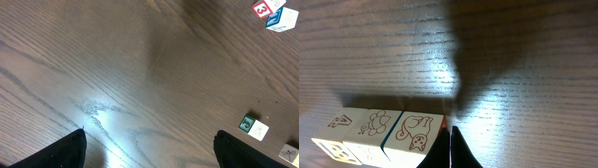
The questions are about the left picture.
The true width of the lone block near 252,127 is 2.9 cm.
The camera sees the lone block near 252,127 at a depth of 26.9 cm.
